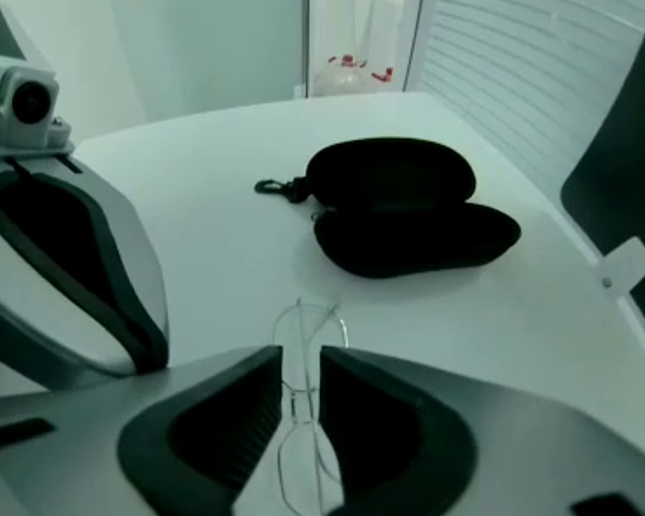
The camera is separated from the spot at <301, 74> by 1113mm.
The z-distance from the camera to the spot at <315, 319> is 176mm.
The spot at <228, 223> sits 220mm from the camera.
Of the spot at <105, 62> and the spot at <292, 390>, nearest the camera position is the spot at <292, 390>.
